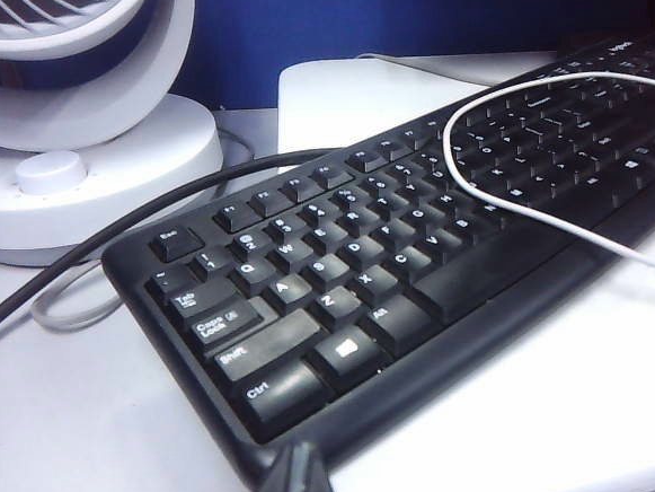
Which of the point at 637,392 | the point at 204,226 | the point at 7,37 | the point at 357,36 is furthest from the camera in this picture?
the point at 357,36

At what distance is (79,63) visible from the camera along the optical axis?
371mm

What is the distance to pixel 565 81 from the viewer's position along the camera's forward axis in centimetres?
33.6

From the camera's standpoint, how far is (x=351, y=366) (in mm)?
160

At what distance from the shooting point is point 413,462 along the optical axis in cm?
15.5

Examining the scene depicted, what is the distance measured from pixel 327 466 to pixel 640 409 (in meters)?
0.106

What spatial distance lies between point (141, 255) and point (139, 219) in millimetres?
116

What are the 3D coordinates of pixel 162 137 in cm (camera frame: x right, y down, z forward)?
(-11.6, -7.7, 36.8)

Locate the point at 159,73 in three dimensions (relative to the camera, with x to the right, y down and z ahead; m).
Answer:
(-0.122, -0.125, 0.380)

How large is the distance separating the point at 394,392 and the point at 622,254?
11.3 centimetres

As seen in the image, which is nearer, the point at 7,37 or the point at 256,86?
the point at 7,37

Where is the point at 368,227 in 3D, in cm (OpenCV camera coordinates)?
(1.7, -0.8, 21.3)

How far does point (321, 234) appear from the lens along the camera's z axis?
0.210 metres

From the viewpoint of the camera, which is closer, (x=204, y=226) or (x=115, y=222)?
(x=204, y=226)

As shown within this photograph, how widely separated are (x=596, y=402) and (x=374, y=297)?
8.2 cm

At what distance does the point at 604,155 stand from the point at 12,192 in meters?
0.340

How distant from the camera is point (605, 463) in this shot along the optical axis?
0.152 m

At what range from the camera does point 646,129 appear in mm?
277

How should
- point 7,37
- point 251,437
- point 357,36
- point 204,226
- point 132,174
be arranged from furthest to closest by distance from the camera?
point 357,36 → point 132,174 → point 7,37 → point 204,226 → point 251,437

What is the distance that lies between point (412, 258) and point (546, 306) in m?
0.053

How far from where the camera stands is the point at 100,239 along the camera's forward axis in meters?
0.305

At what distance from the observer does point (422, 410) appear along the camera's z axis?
0.167m

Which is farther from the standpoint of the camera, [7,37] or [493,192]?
[7,37]
